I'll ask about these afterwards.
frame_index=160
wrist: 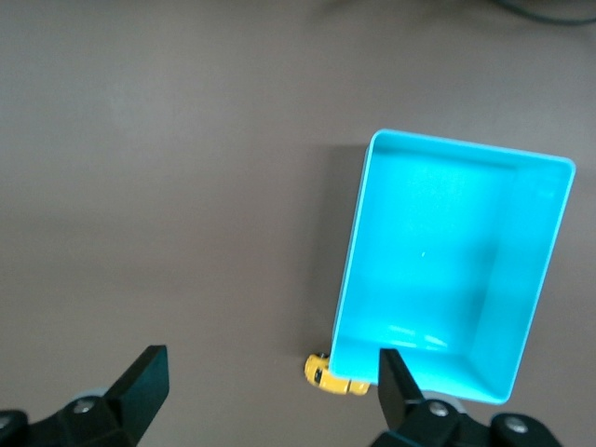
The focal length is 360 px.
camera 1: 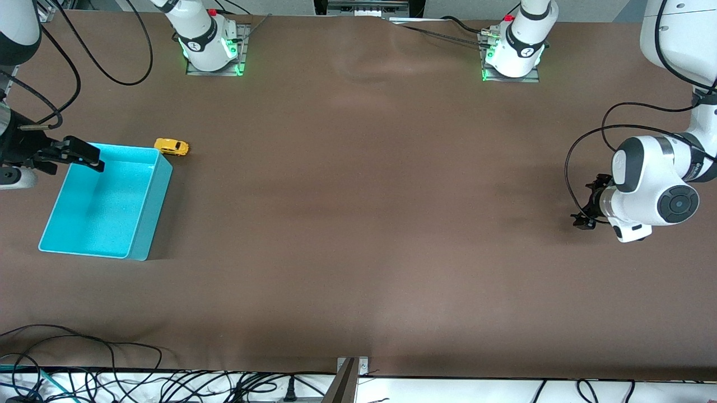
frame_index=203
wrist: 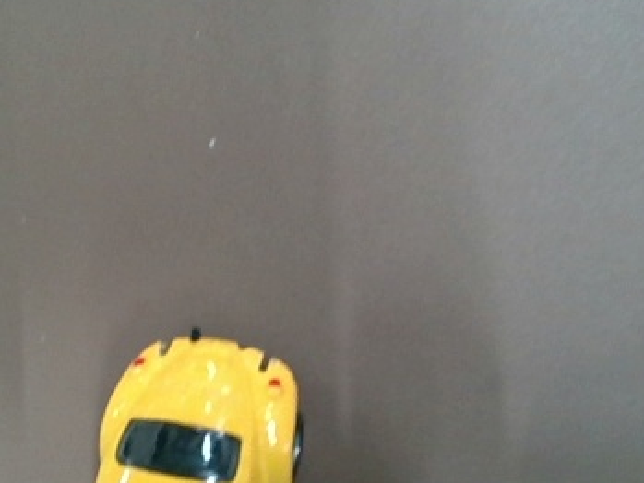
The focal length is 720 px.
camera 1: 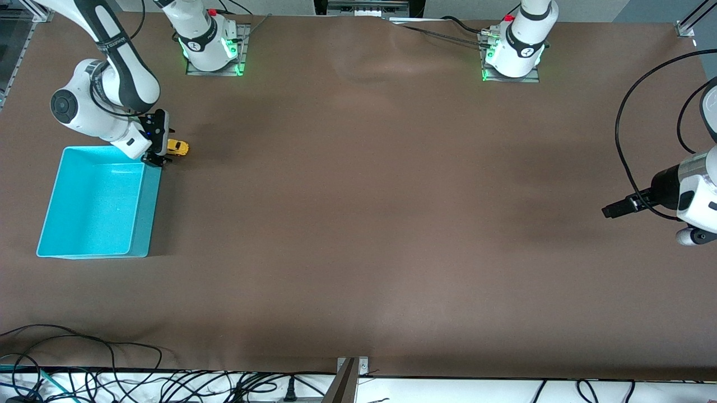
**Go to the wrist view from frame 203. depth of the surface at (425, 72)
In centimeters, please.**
About 17 cm

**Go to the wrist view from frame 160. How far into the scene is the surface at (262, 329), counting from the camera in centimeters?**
About 58 cm

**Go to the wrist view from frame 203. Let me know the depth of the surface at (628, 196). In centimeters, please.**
About 17 cm

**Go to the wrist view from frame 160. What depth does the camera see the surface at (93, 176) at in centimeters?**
About 55 cm

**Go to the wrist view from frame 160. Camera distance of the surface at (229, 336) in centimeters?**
About 58 cm

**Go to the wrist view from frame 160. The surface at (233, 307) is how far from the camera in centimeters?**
About 57 cm

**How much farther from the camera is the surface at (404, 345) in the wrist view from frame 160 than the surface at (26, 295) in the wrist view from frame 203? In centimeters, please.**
38 cm

